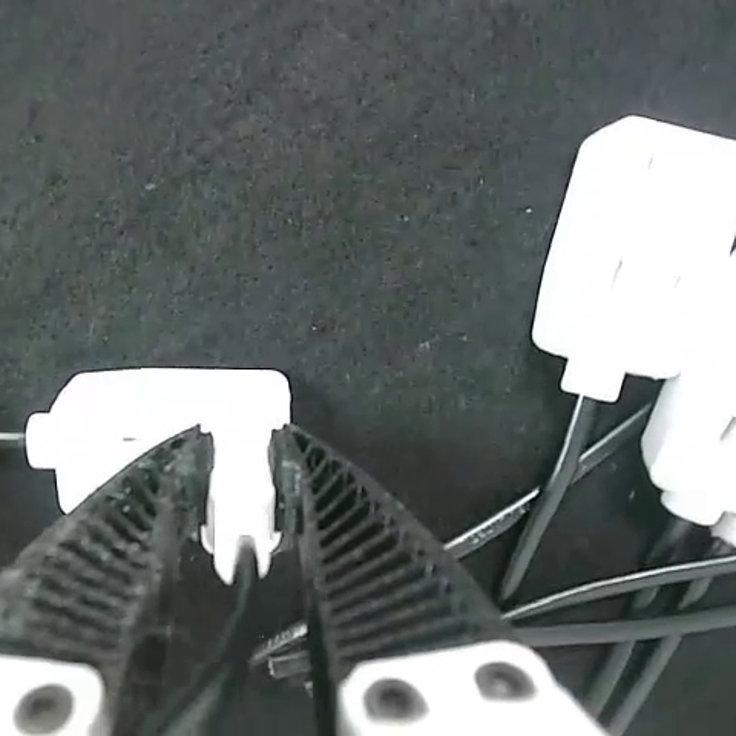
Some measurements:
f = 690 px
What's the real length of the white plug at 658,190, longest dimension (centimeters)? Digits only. 5.6
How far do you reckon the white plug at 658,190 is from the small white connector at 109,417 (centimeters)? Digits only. 11.6
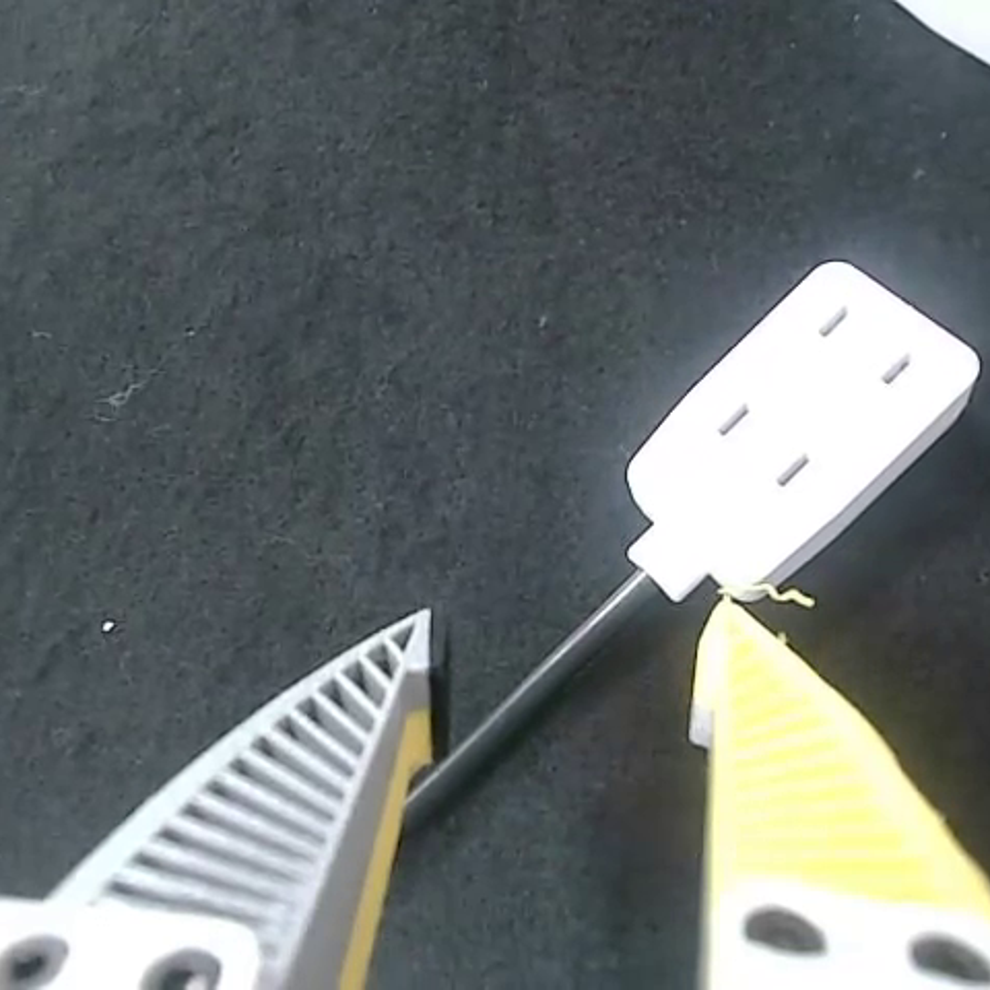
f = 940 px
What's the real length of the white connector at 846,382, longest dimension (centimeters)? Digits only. 5.6
